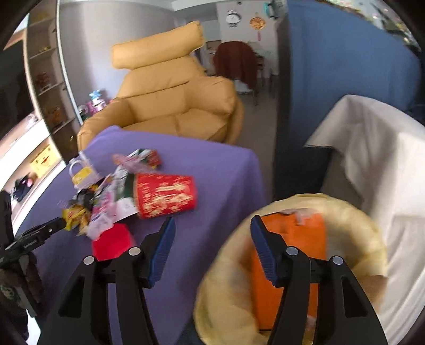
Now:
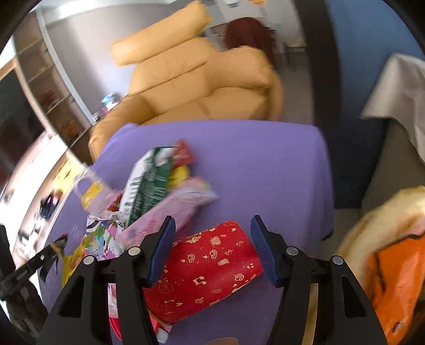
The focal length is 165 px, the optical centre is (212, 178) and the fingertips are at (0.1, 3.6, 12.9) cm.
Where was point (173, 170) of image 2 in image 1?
[147, 167]
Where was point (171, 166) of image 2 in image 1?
[147, 164]
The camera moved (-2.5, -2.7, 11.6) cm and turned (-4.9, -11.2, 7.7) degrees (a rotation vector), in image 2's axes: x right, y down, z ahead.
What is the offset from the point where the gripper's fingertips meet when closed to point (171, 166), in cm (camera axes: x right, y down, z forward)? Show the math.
In image 1: (147, 164)
Lens distortion: small
With the camera's turn undone = (147, 164) rotated by (4.9, 11.2, -7.7) degrees = (179, 157)
Disparity in y = 157 - 166 = -9 px, too small to triangulate
Depth ≈ 20.9 cm
Right of the camera = (x - centre x) · depth / focal length = (171 - 212) · 20.9 / 165 = -5.2 cm
Down from the camera = (y - centre y) · depth / focal length = (166 - 178) · 20.9 / 165 = -1.5 cm
From the fingertips = (right, down, depth) - fingertips = (-5.2, -1.5, 20.9) - (0.1, 3.6, 12.9) = (-5.3, -5.1, 8.0) cm
Between the fingers? no
